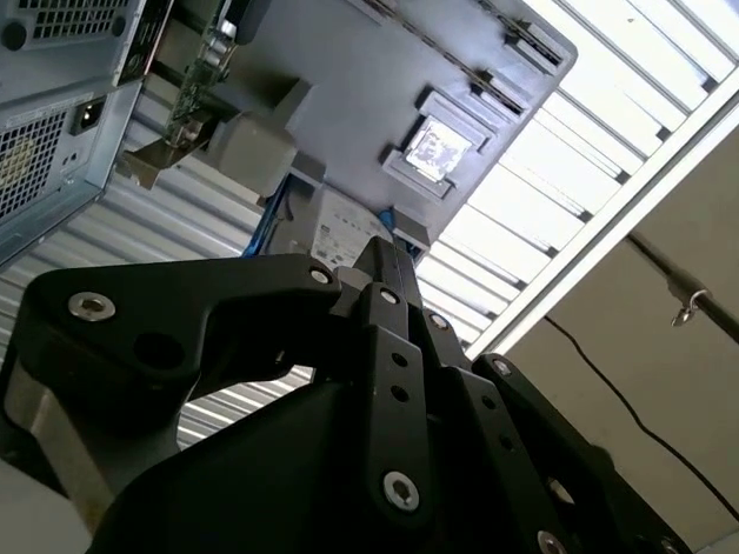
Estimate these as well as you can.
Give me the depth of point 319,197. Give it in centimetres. 32.6 cm
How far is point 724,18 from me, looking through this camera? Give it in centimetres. 30.6 cm
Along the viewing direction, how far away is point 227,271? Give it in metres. 0.096 m
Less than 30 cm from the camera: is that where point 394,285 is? yes
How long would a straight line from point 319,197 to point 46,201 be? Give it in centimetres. 18.0 cm
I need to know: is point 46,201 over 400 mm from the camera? no
